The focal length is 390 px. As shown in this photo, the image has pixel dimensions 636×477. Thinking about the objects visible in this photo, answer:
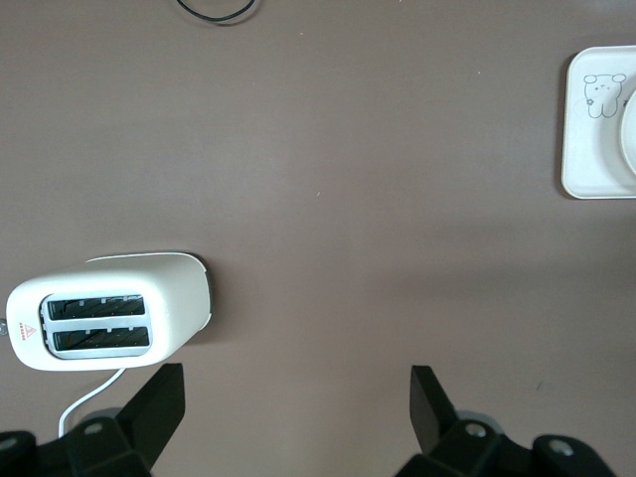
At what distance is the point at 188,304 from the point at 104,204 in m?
0.241

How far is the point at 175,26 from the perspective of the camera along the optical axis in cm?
59.0

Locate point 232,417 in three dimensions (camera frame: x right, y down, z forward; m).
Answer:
(-0.153, 0.301, 0.658)

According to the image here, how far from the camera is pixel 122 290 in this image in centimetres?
48.1

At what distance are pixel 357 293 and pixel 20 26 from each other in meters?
0.675

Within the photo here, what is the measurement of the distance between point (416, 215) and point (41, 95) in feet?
2.059

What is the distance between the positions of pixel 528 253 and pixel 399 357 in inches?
10.35

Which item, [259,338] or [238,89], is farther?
[259,338]

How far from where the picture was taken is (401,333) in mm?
629

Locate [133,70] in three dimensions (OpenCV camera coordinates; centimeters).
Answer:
(-29.4, -27.1, 60.0)

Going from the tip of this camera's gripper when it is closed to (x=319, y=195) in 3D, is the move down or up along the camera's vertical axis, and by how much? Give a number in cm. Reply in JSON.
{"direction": "up", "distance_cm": 13.7}

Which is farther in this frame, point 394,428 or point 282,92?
point 394,428

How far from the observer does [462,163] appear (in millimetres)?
595

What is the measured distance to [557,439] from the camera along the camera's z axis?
0.317 feet

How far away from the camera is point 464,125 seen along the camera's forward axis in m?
0.589

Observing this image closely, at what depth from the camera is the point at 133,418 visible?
11.5 cm

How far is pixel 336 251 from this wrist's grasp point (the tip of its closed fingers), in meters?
0.458

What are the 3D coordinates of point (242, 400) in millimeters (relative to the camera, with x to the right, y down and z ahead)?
(-133, 270, 654)

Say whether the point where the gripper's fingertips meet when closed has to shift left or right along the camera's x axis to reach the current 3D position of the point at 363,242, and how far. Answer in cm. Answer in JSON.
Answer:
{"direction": "right", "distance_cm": 7.7}

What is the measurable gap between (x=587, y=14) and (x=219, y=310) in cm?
72.3

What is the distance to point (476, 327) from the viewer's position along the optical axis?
0.622 m

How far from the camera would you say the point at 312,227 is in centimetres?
61.6

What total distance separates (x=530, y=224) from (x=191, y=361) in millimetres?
596

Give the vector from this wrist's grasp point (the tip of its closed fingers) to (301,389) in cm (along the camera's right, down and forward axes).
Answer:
(-2.3, 18.4, 48.2)

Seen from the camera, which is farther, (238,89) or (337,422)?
(337,422)
